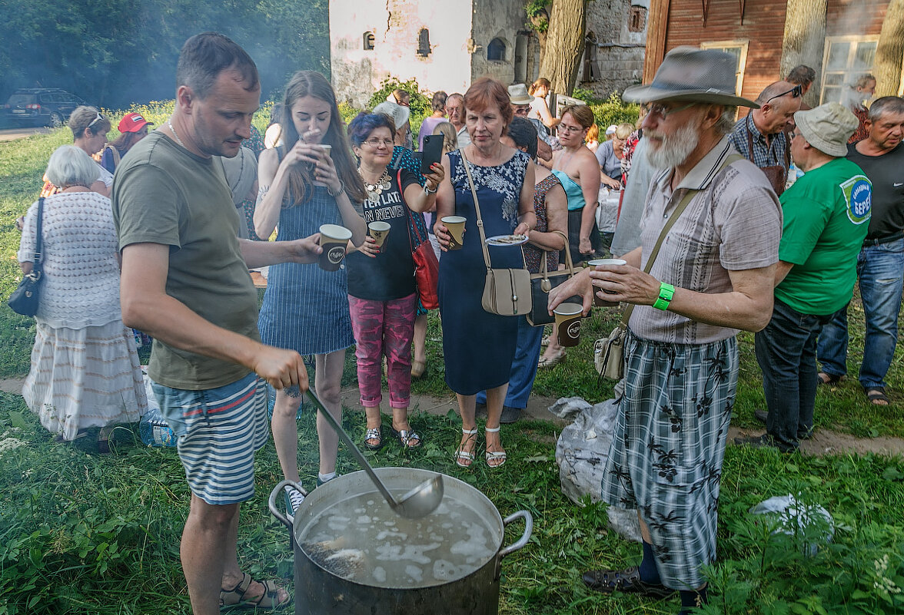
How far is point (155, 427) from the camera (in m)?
4.02
